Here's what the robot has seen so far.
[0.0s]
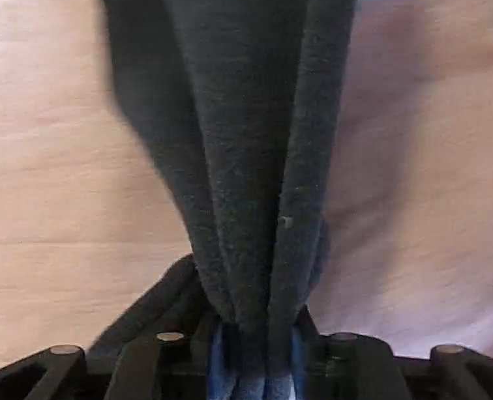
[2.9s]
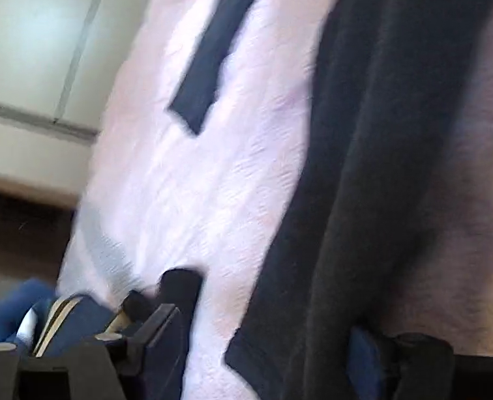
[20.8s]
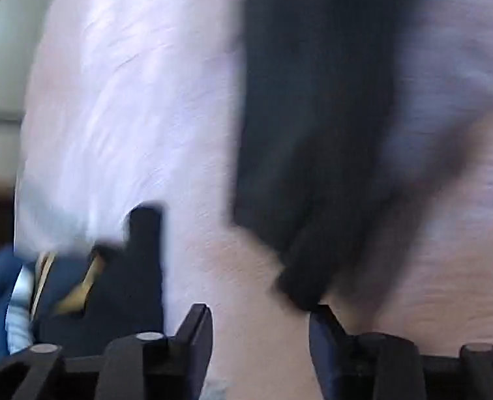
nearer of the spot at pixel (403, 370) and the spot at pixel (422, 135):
spot at pixel (403, 370)
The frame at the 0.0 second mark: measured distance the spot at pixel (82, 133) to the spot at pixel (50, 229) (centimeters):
5.4
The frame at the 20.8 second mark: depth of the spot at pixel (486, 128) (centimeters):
15.2
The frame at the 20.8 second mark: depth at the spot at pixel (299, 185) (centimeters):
16.7
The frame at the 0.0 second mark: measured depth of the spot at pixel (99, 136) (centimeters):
24.4
